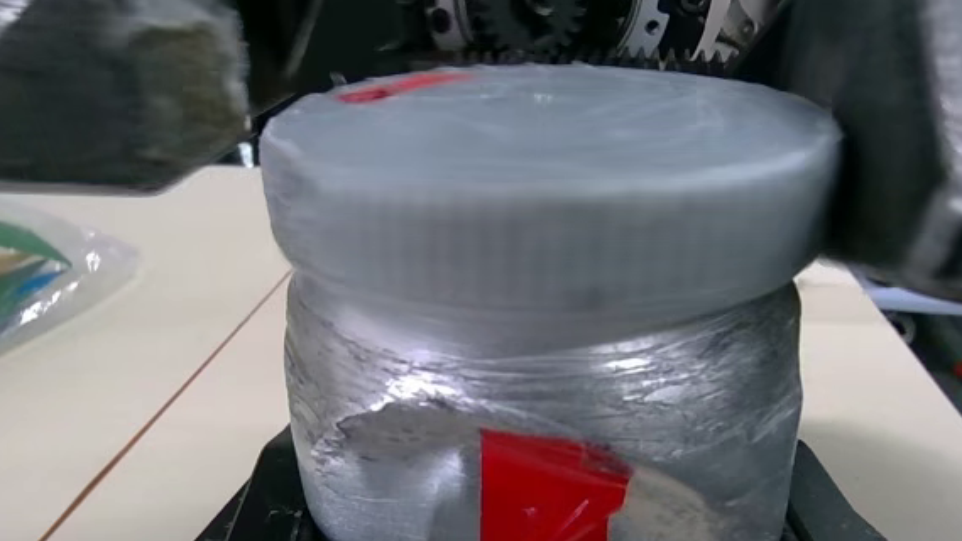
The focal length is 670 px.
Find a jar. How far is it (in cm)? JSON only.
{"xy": [546, 521], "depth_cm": 5.6}
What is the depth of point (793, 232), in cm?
5.2
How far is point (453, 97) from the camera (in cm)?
6.8
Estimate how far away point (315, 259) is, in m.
0.054
